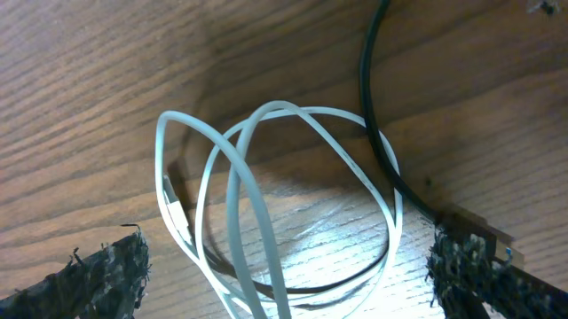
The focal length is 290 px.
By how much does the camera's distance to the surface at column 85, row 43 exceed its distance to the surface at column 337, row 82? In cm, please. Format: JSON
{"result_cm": 2.3}

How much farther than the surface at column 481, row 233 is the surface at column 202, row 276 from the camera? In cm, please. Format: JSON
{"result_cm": 2.8}

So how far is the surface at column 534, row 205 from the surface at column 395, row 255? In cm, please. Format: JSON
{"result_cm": 6.1}

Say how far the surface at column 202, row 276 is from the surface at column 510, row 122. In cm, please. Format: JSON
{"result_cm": 16.0}

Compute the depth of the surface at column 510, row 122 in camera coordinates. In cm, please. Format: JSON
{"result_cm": 11.9}

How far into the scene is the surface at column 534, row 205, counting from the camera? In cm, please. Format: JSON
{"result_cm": 11.9}

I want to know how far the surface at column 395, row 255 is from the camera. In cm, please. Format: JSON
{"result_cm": 13.1}

